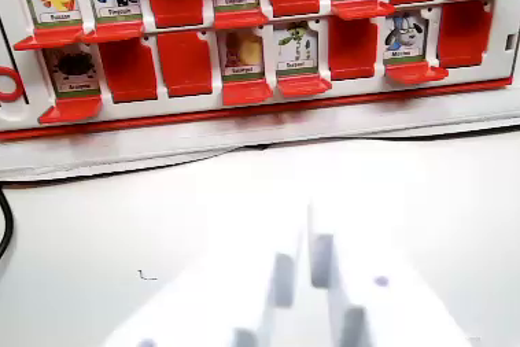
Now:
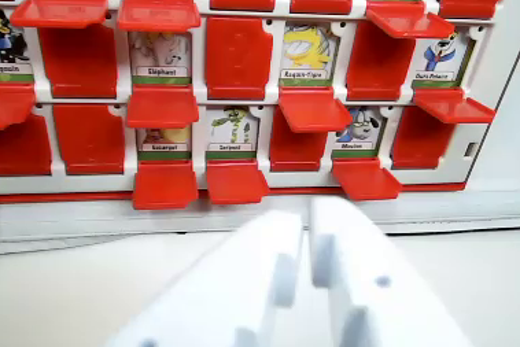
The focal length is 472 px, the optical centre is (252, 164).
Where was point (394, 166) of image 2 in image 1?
[441, 65]
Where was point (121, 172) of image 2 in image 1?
[210, 92]
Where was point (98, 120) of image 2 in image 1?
[190, 47]
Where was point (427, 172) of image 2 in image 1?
[473, 68]
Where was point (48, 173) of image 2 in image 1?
[155, 97]
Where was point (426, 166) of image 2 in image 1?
[471, 63]
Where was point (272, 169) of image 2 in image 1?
[333, 78]
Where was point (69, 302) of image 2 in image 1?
[178, 207]
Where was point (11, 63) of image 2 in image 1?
[125, 6]
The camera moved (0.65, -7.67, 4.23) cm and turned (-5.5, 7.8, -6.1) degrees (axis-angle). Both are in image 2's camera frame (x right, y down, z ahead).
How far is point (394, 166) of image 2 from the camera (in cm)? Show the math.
In image 1: (441, 65)
Lens distortion: small
With the camera's turn undone = (441, 65) rotated by (5.5, -7.8, 6.1) degrees = (385, 39)
Parallax in y = 39 - 166 = -127 px
Pixels from centre = 39 - 164 = -125 px
Depth = (focal length · move down - pixels from centre · move ahead) / parallax = (472 · (-7.67) - (-125) · 4.23) / (-127) = (-3620.24 - (-528.75)) / (-127) = -3091.49 / (-127) = 24.3 cm
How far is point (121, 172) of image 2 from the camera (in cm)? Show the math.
In image 1: (210, 92)
Lens distortion: small
With the camera's turn undone = (210, 92) rotated by (5.5, -7.8, 6.1) degrees = (153, 35)
Parallax in y = 35 - 172 = -137 px
Pixels from centre = 35 - 164 = -129 px
Depth = (focal length · move down - pixels from centre · move ahead) / parallax = (472 · (-7.67) - (-129) · 4.23) / (-137) = (-3620.24 - (-545.67)) / (-137) = -3074.57 / (-137) = 22.4 cm
